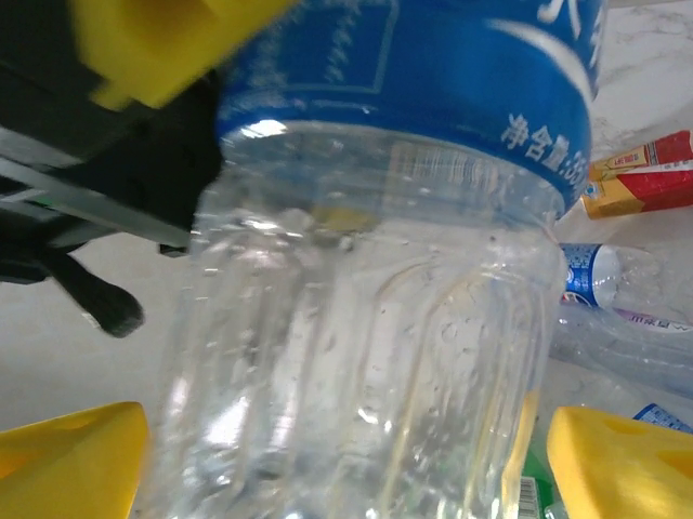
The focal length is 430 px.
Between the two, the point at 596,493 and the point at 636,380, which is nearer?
the point at 596,493

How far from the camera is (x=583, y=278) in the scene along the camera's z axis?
1.194 feet

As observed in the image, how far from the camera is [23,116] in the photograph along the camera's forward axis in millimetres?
52

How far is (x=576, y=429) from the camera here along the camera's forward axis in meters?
0.08

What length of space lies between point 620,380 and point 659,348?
4.0cm

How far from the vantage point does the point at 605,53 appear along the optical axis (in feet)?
1.73

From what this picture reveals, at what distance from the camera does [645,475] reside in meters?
0.06

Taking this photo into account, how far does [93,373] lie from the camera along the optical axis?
23.39 inches

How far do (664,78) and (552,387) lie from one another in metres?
0.36

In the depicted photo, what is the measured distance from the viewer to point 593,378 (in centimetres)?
35.4

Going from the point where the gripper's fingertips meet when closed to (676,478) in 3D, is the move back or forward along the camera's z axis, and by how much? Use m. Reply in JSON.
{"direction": "back", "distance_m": 0.031}

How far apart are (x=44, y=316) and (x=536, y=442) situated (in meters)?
0.58

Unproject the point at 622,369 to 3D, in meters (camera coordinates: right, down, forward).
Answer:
(0.215, 0.083, 0.330)

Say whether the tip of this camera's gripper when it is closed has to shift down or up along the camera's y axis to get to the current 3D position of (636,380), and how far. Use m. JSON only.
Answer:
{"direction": "down", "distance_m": 0.054}

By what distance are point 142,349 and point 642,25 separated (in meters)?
0.79

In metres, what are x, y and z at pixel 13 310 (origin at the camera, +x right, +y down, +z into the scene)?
(-0.400, 0.058, 0.507)

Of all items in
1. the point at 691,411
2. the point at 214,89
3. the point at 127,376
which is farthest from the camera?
the point at 127,376

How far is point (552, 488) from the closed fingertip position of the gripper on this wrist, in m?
0.32

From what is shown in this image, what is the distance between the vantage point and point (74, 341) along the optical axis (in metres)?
0.56

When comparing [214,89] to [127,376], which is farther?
[127,376]

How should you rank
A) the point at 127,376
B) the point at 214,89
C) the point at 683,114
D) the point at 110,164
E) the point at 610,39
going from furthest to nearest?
the point at 127,376, the point at 610,39, the point at 683,114, the point at 214,89, the point at 110,164

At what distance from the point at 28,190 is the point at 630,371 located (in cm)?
38.5

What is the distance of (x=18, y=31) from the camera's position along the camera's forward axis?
0.04 metres

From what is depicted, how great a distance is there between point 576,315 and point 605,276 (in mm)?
41

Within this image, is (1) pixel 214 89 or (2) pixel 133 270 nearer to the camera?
(1) pixel 214 89

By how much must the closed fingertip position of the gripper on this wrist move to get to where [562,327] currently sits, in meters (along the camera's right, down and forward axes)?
(0.189, 0.020, 0.279)

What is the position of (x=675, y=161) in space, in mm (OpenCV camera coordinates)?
(277, -86, 355)
